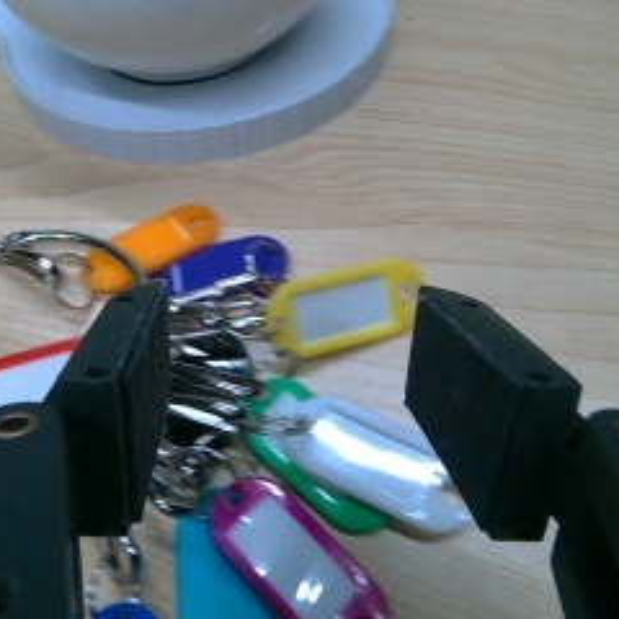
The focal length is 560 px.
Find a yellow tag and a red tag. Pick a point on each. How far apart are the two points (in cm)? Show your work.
Yellow tag: at (346, 308), depth ≈ 15.5 cm
Red tag: at (11, 380), depth ≈ 16.0 cm
Difference across the image ≈ 9.7 cm
Depth difference = 16.0 - 15.5 = 0.5 cm
Total distance = sqrt(difference across the image^2 + depth difference^2) = sqrt(9.7^2 + 0.5^2) = 9.7 cm
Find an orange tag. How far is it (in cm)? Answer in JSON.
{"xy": [171, 235], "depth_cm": 18.2}
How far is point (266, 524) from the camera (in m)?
0.124
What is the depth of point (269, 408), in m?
0.146
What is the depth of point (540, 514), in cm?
7.6
